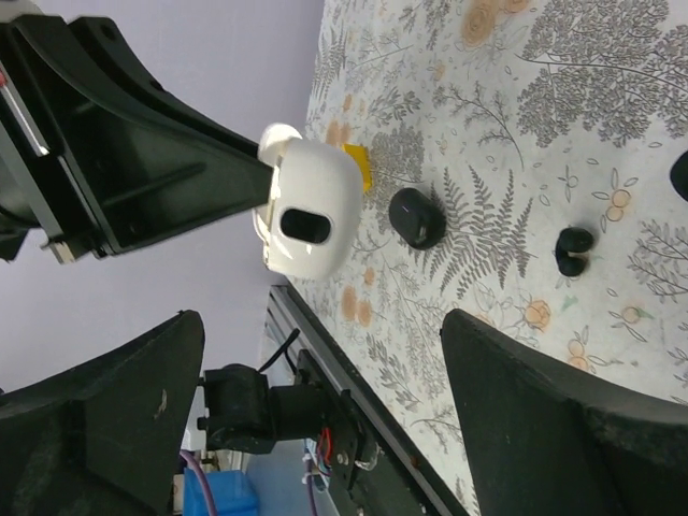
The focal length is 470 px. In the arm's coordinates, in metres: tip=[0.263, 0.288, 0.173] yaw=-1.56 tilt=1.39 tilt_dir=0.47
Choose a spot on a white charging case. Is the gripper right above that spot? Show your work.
White charging case: pixel (305, 223)
Spot straight below the gripper: (667, 329)
Offset right in the image ≈ -0.015 m
Offset up in the image ≈ 0.036 m
Image right, in the arm's axes = (cos(yaw), sin(yaw)) = (cos(-1.56), sin(-1.56)) = (0.011, -1.000)
Image up, in the arm's axes = (-sin(yaw), cos(yaw)) = (1.000, 0.011)
Move = offset right × image right + offset up × image up = -0.015 × (0.011, -1.000) + 0.036 × (1.000, 0.011) = (0.036, 0.015) m
New position = tip + move = (0.263, 0.288) + (0.036, 0.015) = (0.299, 0.303) m
Length of the move = √(0.036² + 0.015²) = 0.039 m
Lined up (within 0.02 m)? 0.039 ≥ 0.02, so no
